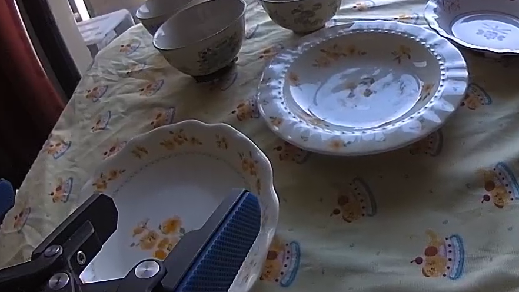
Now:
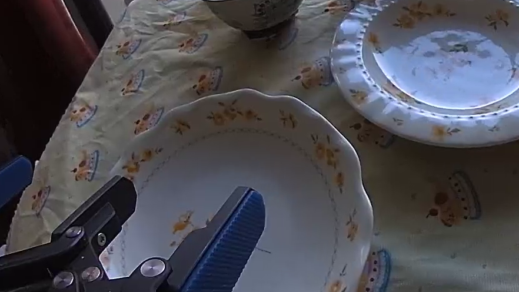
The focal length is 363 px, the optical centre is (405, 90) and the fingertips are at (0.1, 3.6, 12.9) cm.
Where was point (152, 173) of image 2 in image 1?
[117, 189]
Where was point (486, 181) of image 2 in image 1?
[381, 185]
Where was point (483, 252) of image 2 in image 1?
[377, 242]
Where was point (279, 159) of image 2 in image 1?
[215, 174]
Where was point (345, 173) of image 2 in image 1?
[261, 179]
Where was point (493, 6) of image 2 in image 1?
[397, 43]
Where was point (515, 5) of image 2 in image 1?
[416, 40]
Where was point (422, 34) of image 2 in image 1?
[337, 71]
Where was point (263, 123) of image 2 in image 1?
[203, 146]
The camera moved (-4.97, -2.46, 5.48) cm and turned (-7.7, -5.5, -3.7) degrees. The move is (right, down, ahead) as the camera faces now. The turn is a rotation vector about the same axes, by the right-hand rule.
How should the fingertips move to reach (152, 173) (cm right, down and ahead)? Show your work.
In image 1: (117, 189)
Lens distortion: too large to triangulate
Depth by eye ≈ 22.6 cm
Right of the camera ≈ -19.6 cm
Down from the camera ≈ 6.4 cm
Offset = (right, down, depth) - fingertips = (-19.6, 6.4, 22.6) - (0.1, 3.6, 12.9) = (-19.7, 2.8, 9.7) cm
If I closed now, would that point be between the fingertips? no
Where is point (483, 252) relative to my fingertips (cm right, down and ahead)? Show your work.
In image 1: (377, 242)
Lens distortion: too large to triangulate
Depth by eye ≈ 20.2 cm
Right of the camera ≈ 4.8 cm
Down from the camera ≈ 9.9 cm
Offset = (right, down, depth) - fingertips = (4.8, 9.9, 20.2) - (0.1, 3.6, 12.9) = (4.7, 6.3, 7.3) cm
If I closed now, would that point be between the fingertips? no
